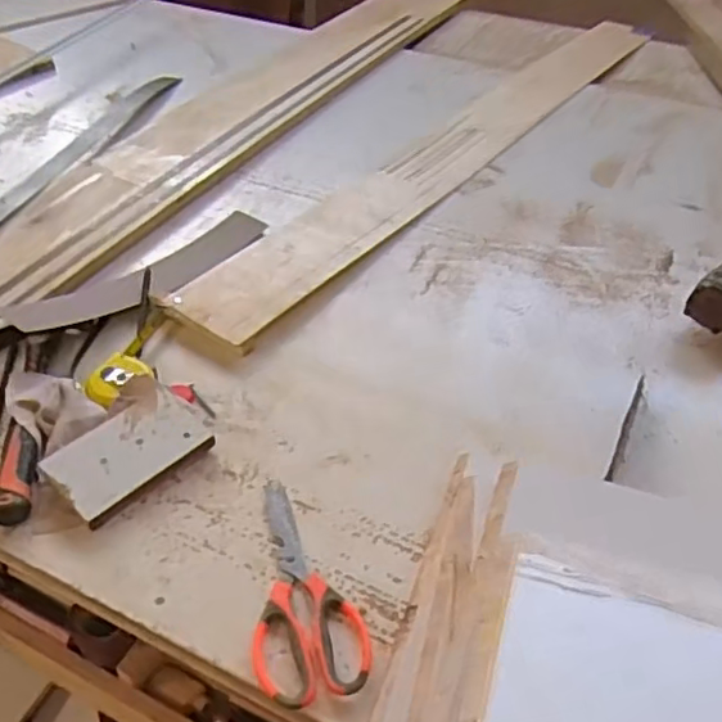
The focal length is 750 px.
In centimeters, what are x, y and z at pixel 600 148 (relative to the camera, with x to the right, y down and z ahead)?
(36.5, -32.4, 114.9)

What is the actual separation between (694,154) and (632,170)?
0.114 m

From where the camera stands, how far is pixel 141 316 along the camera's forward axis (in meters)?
0.848

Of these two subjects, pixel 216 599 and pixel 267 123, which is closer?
pixel 216 599

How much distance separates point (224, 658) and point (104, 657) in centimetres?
25.3

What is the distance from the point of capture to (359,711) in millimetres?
539

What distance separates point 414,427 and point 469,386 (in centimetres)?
8.3

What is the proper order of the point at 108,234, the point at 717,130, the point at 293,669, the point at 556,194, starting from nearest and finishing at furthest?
the point at 293,669 → the point at 108,234 → the point at 556,194 → the point at 717,130

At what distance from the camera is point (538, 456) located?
706 millimetres

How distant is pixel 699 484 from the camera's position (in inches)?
26.66

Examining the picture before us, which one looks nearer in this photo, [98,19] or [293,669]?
[293,669]

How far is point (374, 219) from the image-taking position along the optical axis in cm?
99.6

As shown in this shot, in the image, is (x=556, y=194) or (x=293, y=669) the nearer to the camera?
(x=293, y=669)

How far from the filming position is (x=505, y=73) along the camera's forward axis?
1.365 m

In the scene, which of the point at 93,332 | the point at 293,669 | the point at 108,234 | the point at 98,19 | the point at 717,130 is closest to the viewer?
the point at 293,669

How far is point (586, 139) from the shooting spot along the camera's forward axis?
1168mm

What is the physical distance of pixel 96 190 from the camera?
1019mm

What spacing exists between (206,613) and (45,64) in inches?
45.19

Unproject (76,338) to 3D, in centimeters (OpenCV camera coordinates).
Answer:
(-31.4, -2.5, 83.3)

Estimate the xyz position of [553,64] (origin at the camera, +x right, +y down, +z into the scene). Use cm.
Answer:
(35.2, -54.3, 138.4)

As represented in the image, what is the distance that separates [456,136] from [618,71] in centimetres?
42.0

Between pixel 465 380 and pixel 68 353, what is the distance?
1.392 feet

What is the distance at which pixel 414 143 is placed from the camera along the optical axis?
1.201 metres
